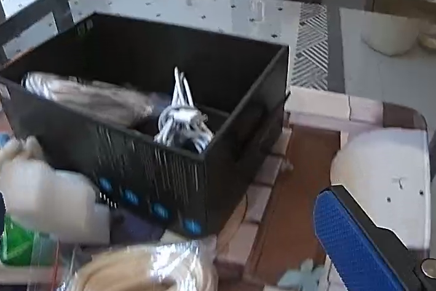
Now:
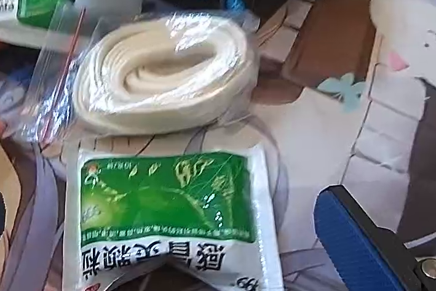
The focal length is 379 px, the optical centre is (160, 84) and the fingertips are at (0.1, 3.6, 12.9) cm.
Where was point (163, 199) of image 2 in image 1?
out of view
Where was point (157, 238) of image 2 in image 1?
out of view
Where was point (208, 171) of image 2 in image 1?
out of view
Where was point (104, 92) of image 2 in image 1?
out of view
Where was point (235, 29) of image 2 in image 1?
[191, 260]
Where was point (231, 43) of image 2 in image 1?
[189, 276]
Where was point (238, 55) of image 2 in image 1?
[196, 284]
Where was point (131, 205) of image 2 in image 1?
out of view
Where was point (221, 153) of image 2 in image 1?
out of view
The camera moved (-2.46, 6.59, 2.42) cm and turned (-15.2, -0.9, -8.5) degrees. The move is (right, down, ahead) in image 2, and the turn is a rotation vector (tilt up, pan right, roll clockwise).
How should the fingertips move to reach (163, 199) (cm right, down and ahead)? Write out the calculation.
Same point in image 1: out of view, so can't triangulate
Estimated depth ≈ 13.1 cm
Right of the camera = (x − centre x) × depth / focal length = (163 − 160) × 13.1 / 379 = 0.1 cm
Down from the camera = (y − centre y) × depth / focal length = (199 − 84) × 13.1 / 379 = 4.0 cm
From the fingertips = (right, down, depth) − fingertips = (0.1, 4.0, 13.1) − (0.1, 3.6, 12.9) = (0.0, 0.4, 0.2) cm
Would closing now pinch that exact spot? yes
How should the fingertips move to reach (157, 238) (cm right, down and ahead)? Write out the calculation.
Same point in image 1: out of view, so can't triangulate
Estimated depth ≈ 11.5 cm
Right of the camera ≈ -0.1 cm
Down from the camera ≈ 5.0 cm
From the fingertips = (right, down, depth) − fingertips = (-0.1, 5.0, 11.5) − (0.1, 3.6, 12.9) = (-0.2, 1.4, -1.4) cm
Would closing now pinch that exact spot? yes
